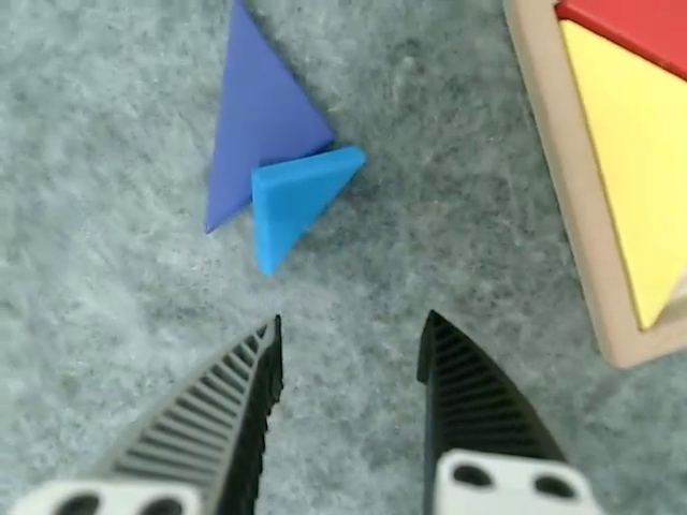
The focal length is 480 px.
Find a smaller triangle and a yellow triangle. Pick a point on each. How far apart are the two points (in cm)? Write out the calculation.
Smaller triangle: pixel (294, 190), depth ≈ 13.8 cm
Yellow triangle: pixel (636, 101), depth ≈ 14.1 cm
Offset in the image plane ≈ 10.2 cm
Depth offset = 14.1 - 13.8 = 0.3 cm
Distance = √(offset in the image plane² + depth offset²) = √(10.2² + 0.3²) = 10.2 cm
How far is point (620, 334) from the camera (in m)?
0.153
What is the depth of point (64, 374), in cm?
16.4
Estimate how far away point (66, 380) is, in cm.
16.4
